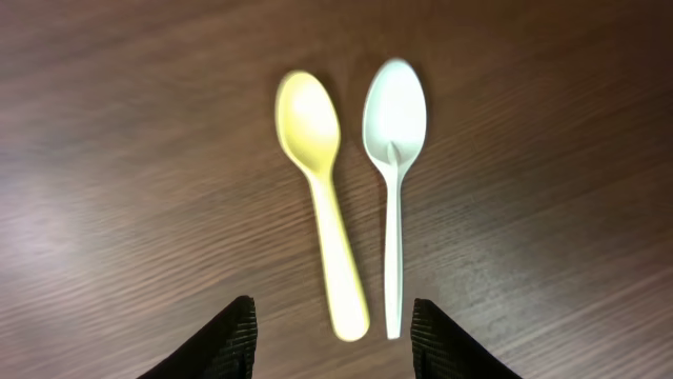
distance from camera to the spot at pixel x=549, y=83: 215 mm
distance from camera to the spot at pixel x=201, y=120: 192 mm
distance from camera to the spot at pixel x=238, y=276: 204 mm
